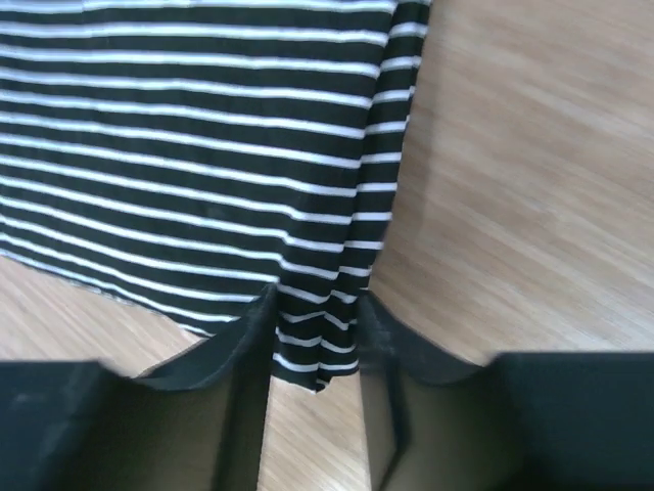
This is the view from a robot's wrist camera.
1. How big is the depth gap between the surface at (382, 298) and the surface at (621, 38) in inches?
1.8 inches.
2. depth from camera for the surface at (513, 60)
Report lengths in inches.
The camera is 5.0 inches from the surface at (513, 60).
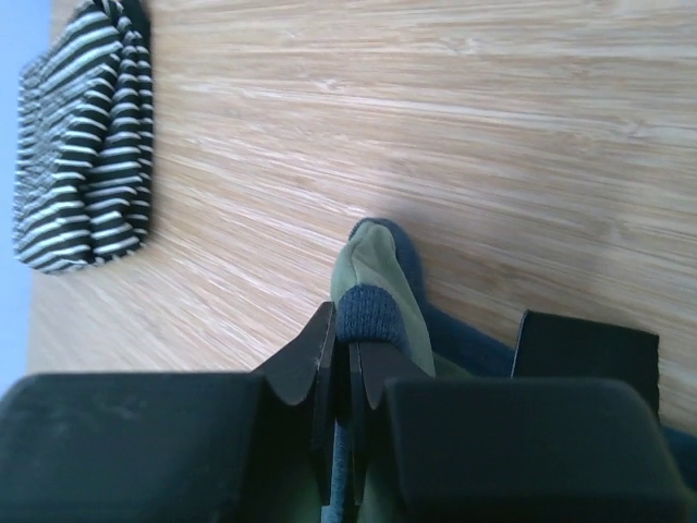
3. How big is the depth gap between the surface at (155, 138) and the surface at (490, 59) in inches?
5.6 inches.
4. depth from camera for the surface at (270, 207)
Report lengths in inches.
The camera is 8.5 inches from the surface at (270, 207).
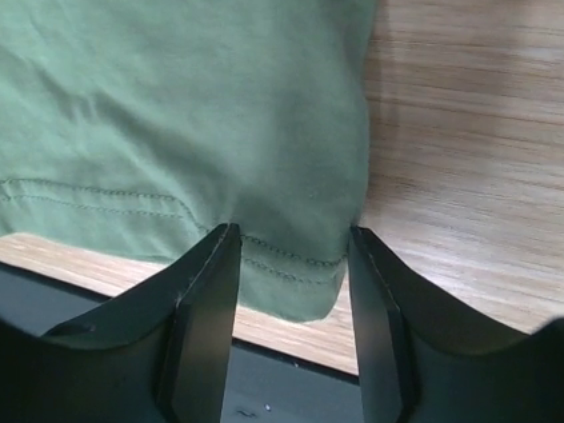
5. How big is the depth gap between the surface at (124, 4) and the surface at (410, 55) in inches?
0.8 inches.
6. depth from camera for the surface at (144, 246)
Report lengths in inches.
The camera is 7.5 inches from the surface at (144, 246).
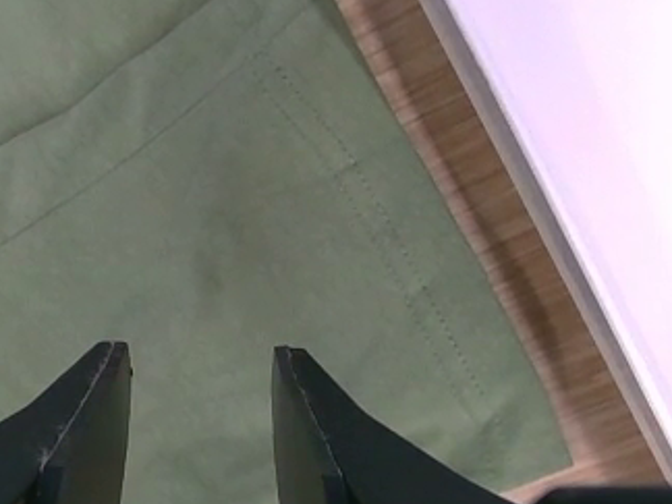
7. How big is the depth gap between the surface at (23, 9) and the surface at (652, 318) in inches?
1.2 inches.
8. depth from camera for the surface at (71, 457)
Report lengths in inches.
The camera is 3.5 inches from the surface at (71, 457).
